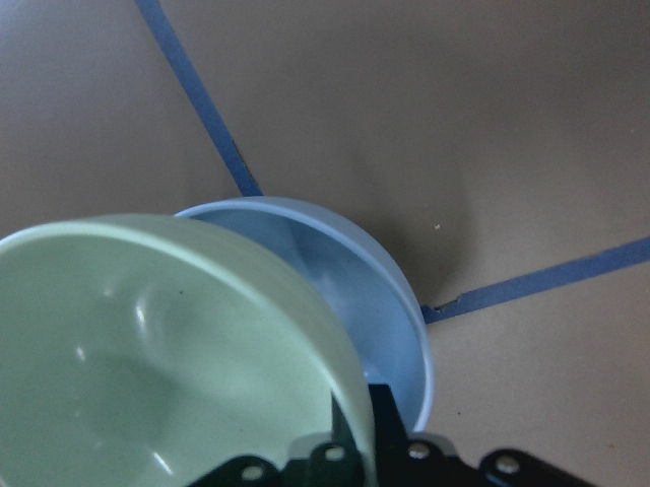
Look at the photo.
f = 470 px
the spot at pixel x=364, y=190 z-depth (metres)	0.213
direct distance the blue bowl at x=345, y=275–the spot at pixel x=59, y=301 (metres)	0.113
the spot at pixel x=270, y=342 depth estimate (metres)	0.165
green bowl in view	Yes.
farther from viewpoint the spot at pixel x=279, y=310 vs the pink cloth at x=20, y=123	No pink cloth in this image.
